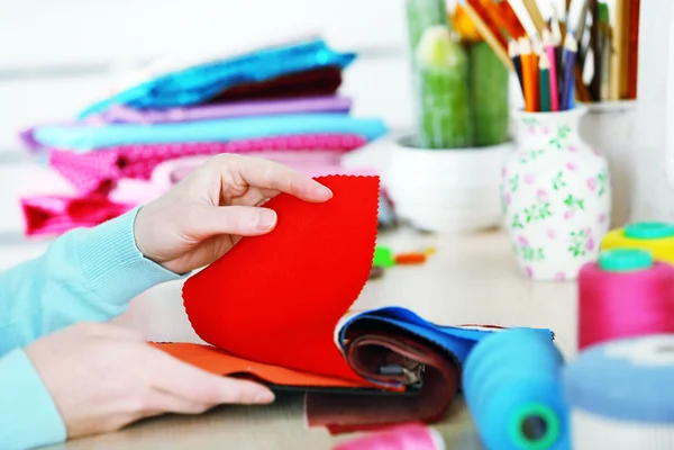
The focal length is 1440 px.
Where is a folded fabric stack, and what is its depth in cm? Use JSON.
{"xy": [199, 129], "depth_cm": 172.4}
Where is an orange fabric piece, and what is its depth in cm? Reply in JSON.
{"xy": [247, 367], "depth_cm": 115.1}
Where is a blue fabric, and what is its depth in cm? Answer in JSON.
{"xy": [202, 129], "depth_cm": 172.3}
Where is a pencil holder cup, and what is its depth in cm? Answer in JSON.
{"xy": [555, 197], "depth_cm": 139.3}
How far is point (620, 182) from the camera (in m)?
1.488
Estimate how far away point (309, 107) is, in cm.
175.4
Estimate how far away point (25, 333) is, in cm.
134.4
